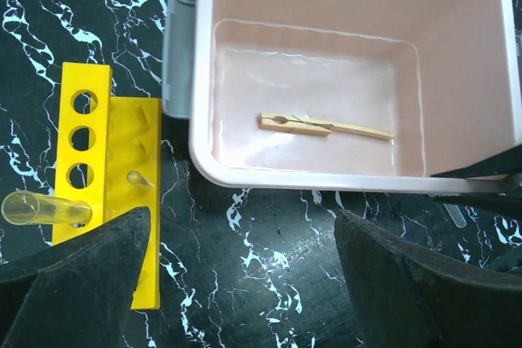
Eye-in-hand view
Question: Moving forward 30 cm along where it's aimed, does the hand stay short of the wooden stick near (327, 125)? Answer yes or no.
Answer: no

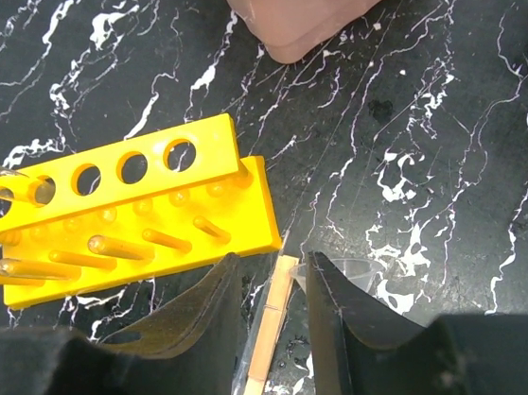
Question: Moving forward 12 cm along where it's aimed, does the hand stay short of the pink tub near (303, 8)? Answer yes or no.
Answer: yes

